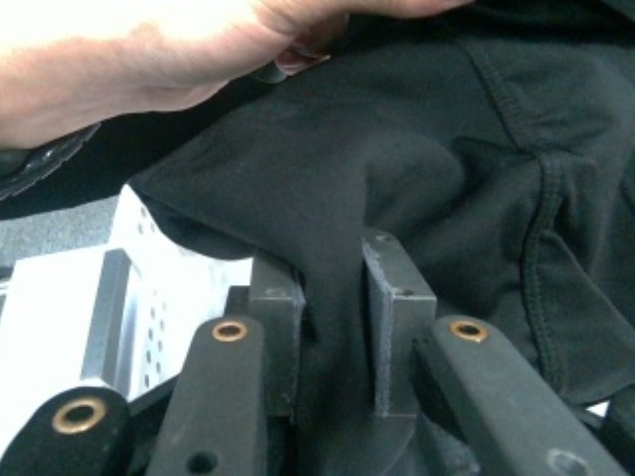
Q: Which is closer to where the photo was taken from, point column 2, row 229 or point column 62, row 338? Reply in plain English.
A: Measured from the camera, the closer of point column 2, row 229 and point column 62, row 338 is point column 62, row 338.
Q: Please report the distance between the lens and the perforated basket wall located at column 145, row 298. I need it in m. Reply in plain English.
A: From where the picture was taken, the perforated basket wall located at column 145, row 298 is about 0.256 m away.
Q: For my depth test, please say which of point column 26, row 387 and point column 316, row 284 is the farther object. Reply in plain English.
A: Of point column 26, row 387 and point column 316, row 284, the one farther from the camera is point column 26, row 387.
Q: How far is point column 64, row 342 from me, looking through this camera (m)? Reply in plain English.
A: Point column 64, row 342 is at a depth of 0.291 m.
Q: Does the camera see point column 22, row 373 from a shorter distance than point column 76, row 258? Return a boolean.
A: true
Q: If I drew a straight line from the perforated basket wall located at column 145, row 298 to point column 316, row 284, how long would it be (m)? Reply in plain English.
A: The direct distance between the perforated basket wall located at column 145, row 298 and point column 316, row 284 works out to 0.205 m.
